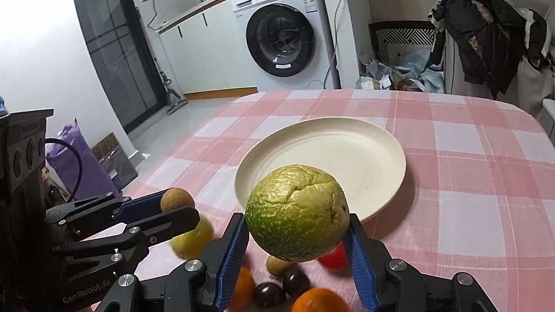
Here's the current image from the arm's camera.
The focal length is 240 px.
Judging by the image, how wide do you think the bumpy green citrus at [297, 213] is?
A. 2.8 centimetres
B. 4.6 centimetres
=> B.
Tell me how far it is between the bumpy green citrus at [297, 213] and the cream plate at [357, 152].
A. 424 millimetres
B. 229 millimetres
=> B.
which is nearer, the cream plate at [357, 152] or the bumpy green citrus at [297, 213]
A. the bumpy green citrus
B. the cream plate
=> A.
